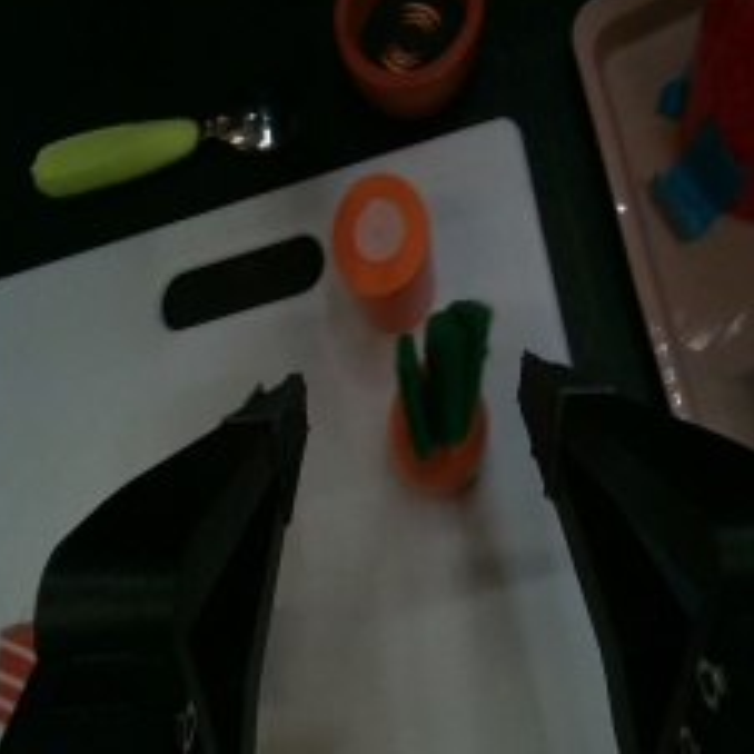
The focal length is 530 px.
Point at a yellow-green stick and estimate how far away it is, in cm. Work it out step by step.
Pixel: (128, 151)
Endpoints: (31, 175), (272, 119)
Span in the image = √((272 - 31)² + (175 - 119)²) = 247 px
Physical span ≈ 12.6 cm
Depth = focal length · physical span / span in the image = 530 · 12.6 / 247 = 27.0 cm
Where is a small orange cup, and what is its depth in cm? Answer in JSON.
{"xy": [412, 5], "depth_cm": 25.4}
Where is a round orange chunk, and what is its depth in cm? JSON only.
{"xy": [388, 245], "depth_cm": 19.1}
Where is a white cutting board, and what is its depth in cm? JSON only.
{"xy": [161, 405], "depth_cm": 23.7}
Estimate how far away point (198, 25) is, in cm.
29.1
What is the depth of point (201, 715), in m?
0.079
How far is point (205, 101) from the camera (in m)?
0.276
